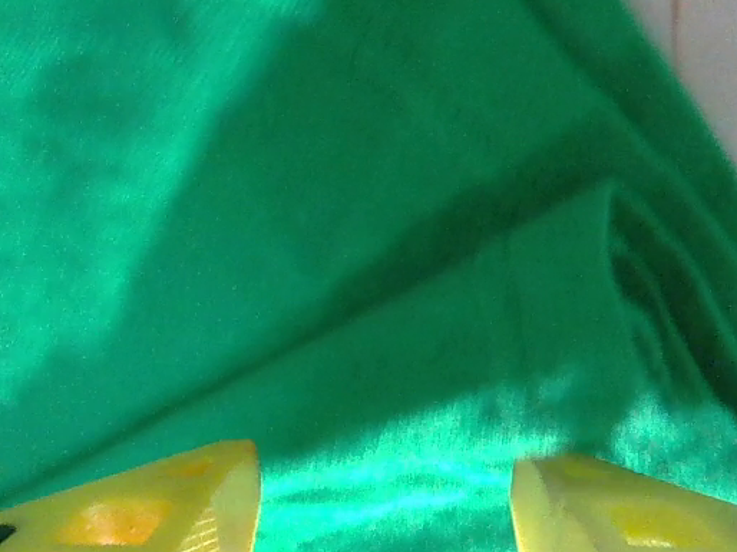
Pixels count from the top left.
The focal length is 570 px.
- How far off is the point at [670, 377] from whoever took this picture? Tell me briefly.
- The point at [670, 377] is at a depth of 8.8 centimeters.
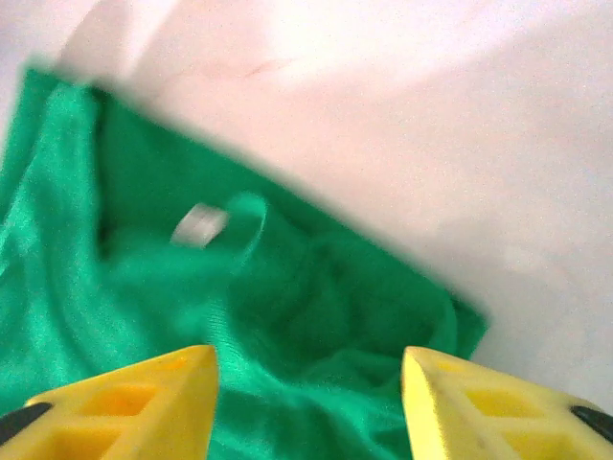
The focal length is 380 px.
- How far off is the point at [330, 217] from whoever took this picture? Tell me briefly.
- The point at [330, 217] is at a depth of 16.0 centimeters.
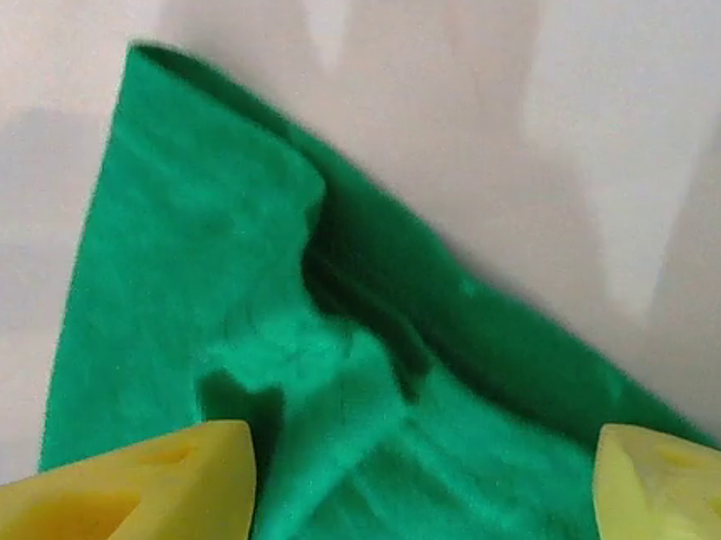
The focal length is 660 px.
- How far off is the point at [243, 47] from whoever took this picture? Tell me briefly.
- The point at [243, 47] is at a depth of 15.3 centimeters.
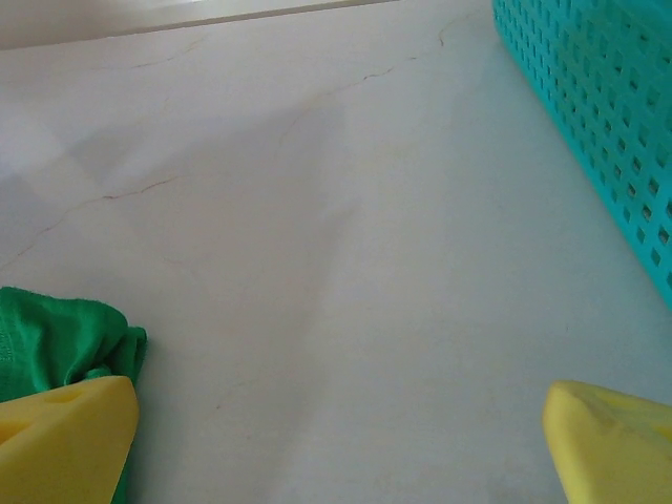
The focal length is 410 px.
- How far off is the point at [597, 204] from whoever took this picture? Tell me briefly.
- The point at [597, 204] is at a depth of 19.1 centimeters.
